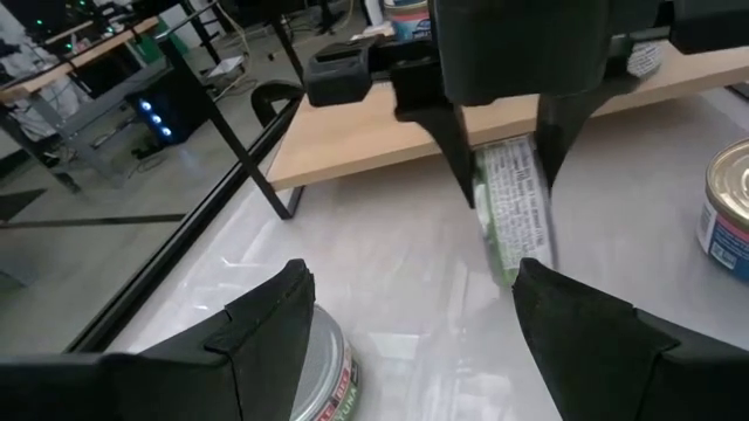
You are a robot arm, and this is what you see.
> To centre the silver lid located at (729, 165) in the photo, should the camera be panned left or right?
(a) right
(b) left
a
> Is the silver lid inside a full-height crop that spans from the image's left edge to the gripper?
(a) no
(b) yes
a
